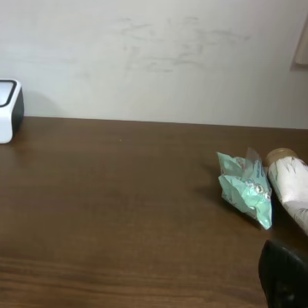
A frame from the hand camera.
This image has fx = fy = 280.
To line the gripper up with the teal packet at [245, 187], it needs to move 16.1 cm right.
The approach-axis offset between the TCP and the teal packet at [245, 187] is 22.9 cm.
